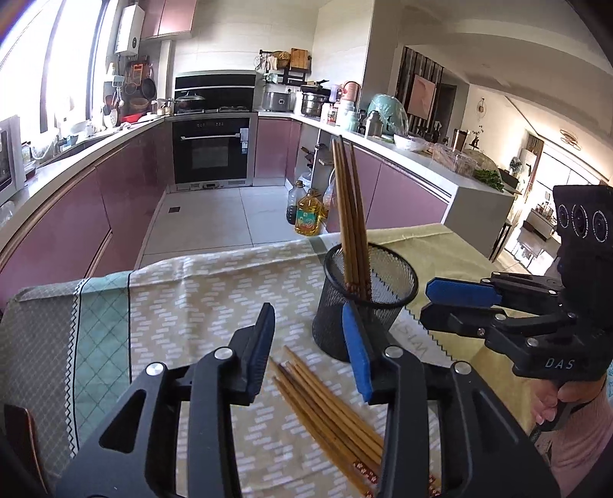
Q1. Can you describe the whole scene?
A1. A table covered with patterned cloth stands in a kitchen, with some chopsticks lying on it and others standing in a black mesh holder. Black gripper fingers reach in from the bottom, and another gripper with a blue tip is held by a hand on the right. Behind the table are purple cabinets, pale countertops and a built-in oven.

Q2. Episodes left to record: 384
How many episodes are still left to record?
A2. There are 384 episodes left to record.

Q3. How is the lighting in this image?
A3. Bright, with strong window light at left.

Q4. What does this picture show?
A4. Black grippers are over a cloth-covered table with chopsticks and a black mesh holder, in a kitchen with purple cabinets.

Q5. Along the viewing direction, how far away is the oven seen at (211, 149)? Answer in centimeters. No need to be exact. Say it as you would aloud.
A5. one hundred ninety-nine centimetres

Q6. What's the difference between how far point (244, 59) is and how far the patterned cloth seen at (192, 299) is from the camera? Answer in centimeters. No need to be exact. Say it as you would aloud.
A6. one hundred sixty-eight centimetres

